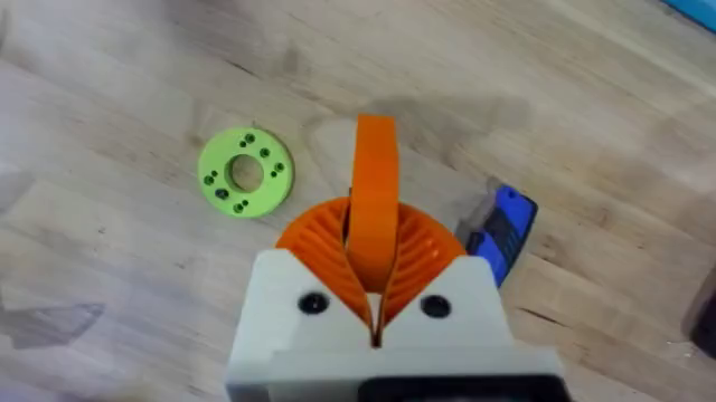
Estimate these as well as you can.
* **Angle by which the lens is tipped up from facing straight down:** 10 degrees
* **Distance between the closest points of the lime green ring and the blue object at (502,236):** 7.2 in
